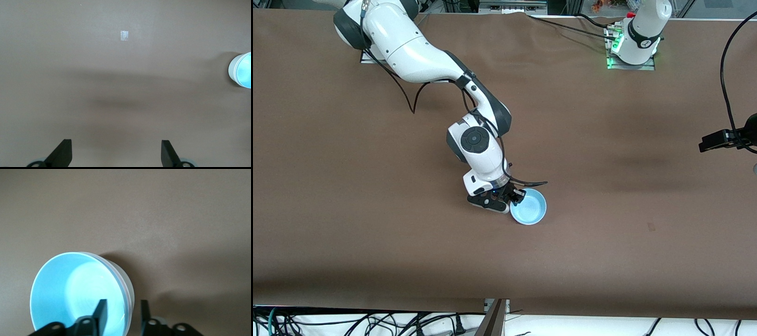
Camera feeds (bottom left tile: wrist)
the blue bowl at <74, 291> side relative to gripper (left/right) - left
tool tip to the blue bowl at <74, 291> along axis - 6.3 centimeters
